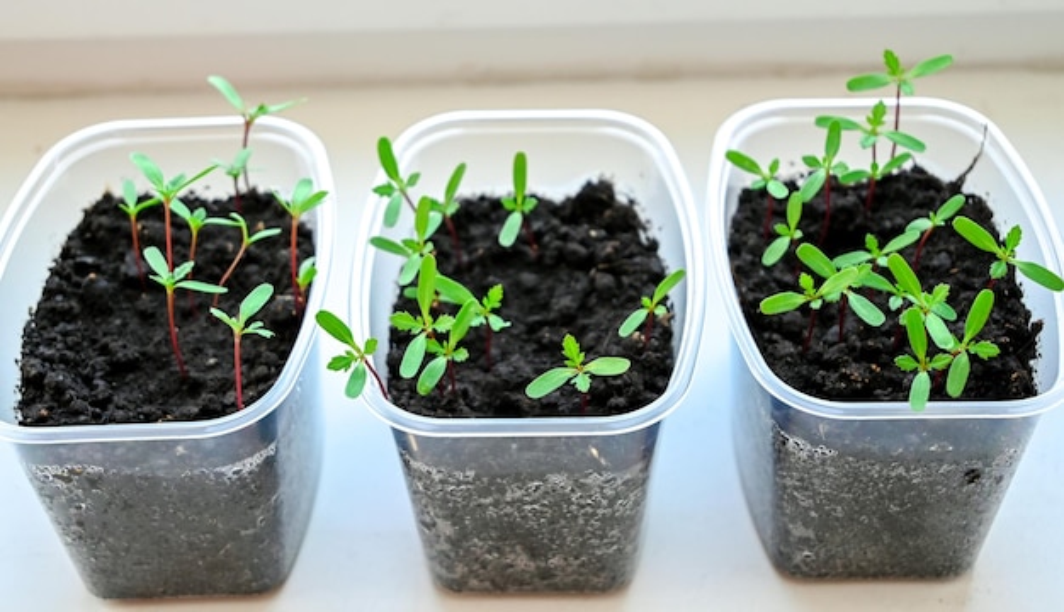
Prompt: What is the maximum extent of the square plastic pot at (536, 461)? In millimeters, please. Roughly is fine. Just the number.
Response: 141

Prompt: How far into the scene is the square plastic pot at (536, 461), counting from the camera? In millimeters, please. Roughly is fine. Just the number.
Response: 565

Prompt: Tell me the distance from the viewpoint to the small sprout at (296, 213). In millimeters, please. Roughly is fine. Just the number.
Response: 603

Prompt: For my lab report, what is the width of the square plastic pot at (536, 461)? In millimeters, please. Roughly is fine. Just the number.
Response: 98

